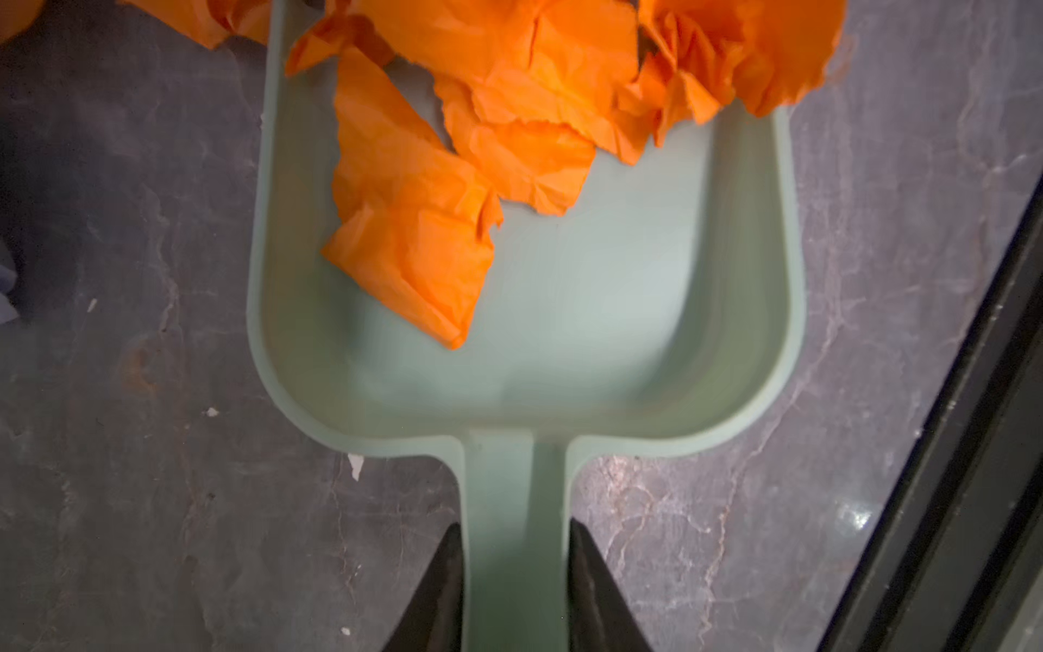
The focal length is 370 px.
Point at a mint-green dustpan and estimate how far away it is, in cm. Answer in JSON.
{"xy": [593, 316], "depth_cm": 11.9}
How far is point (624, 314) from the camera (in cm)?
11.9
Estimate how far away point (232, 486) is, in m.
0.14
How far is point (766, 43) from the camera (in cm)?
8.8
